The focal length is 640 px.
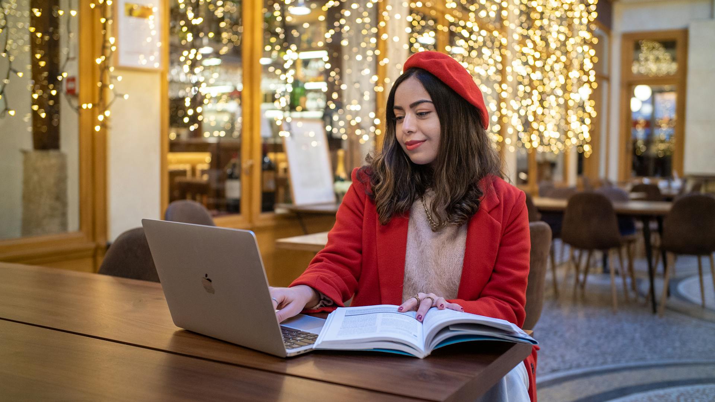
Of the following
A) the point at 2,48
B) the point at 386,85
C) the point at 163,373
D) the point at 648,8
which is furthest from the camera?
the point at 648,8

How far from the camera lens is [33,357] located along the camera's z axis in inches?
44.3

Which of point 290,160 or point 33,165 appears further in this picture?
point 290,160

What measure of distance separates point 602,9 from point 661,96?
2.15m

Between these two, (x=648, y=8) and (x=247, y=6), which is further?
(x=648, y=8)

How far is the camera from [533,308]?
215 centimetres

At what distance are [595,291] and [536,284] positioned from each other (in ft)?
12.8

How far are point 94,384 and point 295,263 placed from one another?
362 cm

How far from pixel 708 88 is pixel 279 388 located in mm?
12782

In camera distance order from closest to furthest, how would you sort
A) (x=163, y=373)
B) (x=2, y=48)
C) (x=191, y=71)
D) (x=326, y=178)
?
(x=163, y=373) < (x=2, y=48) < (x=191, y=71) < (x=326, y=178)

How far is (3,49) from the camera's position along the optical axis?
3.05 m

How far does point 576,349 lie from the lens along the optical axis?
12.8 ft

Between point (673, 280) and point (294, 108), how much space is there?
407cm

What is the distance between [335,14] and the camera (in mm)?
5512

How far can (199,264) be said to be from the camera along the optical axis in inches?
45.3

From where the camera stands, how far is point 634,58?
12648 millimetres

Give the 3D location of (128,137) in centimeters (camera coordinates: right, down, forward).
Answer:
(-129, -36, 361)

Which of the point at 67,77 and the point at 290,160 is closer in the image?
the point at 67,77

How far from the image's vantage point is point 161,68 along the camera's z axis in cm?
372

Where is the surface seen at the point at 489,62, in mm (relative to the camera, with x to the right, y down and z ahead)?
(1639, -1718, 7918)

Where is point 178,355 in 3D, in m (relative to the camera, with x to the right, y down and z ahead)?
(-0.32, 0.28, 1.15)

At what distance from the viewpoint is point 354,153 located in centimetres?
586

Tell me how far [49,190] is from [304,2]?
105 inches
